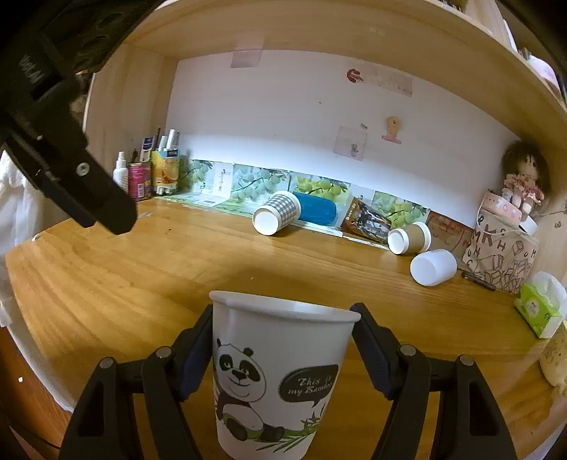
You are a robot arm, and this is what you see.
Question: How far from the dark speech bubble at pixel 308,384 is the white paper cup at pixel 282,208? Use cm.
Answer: That's roughly 33.9 cm.

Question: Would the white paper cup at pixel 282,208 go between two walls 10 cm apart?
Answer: Yes

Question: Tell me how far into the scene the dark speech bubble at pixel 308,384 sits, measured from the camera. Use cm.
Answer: 7.0 cm, roughly.

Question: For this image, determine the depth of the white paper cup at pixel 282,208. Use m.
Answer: Looks like 0.386 m.

